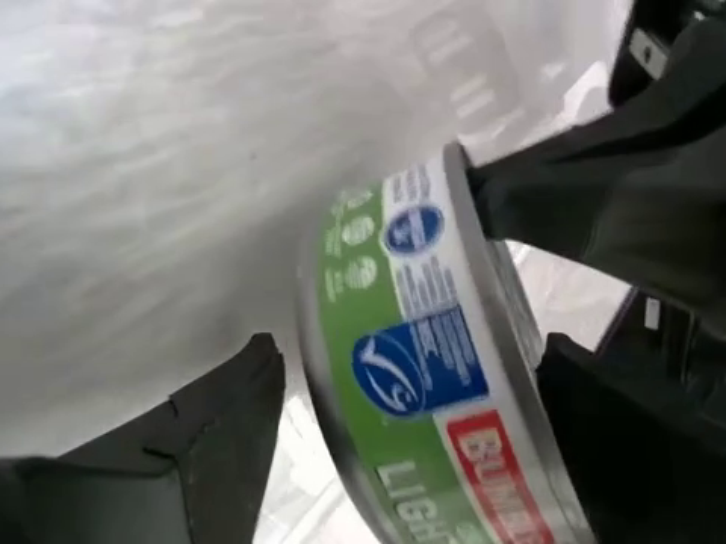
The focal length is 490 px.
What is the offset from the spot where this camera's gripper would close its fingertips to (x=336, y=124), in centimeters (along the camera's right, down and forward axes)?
(-1.7, -5.8, 1.7)

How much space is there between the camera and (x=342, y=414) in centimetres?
8.7

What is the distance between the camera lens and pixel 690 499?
2.43 inches

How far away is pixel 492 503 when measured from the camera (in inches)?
3.28

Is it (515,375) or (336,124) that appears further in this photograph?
(336,124)

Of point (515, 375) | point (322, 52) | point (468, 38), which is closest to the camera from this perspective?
point (515, 375)

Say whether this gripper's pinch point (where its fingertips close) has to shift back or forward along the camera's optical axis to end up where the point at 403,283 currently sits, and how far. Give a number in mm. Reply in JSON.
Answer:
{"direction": "back", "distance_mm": 22}

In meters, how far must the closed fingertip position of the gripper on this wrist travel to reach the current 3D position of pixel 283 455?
0.052

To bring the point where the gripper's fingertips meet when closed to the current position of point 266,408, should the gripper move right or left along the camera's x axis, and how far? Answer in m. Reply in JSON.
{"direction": "left", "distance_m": 0.028}

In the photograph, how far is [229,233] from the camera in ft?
0.356

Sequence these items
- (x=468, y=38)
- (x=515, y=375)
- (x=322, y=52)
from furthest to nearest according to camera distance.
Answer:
1. (x=468, y=38)
2. (x=322, y=52)
3. (x=515, y=375)

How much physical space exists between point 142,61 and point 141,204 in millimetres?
26

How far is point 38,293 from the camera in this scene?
82 mm

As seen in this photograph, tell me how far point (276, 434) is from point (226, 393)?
2.5 cm

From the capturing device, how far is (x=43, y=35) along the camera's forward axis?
0.076 metres

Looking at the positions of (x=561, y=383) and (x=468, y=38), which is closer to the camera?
(x=561, y=383)

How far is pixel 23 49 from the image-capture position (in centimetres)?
7.5

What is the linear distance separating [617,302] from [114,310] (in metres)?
0.377

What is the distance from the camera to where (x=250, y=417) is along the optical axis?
0.268 feet

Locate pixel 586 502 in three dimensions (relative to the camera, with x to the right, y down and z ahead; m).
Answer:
(0.040, 0.041, 0.086)

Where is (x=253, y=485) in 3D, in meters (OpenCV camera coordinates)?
(-0.019, 0.037, 0.085)

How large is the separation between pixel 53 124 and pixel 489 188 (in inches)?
3.92

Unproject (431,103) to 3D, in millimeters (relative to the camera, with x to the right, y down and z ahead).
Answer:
(22, -53, 154)

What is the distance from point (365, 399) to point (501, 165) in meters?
0.081

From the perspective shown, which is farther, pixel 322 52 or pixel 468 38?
pixel 468 38

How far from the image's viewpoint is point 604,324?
36.5 centimetres

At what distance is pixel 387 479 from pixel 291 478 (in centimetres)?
6.3
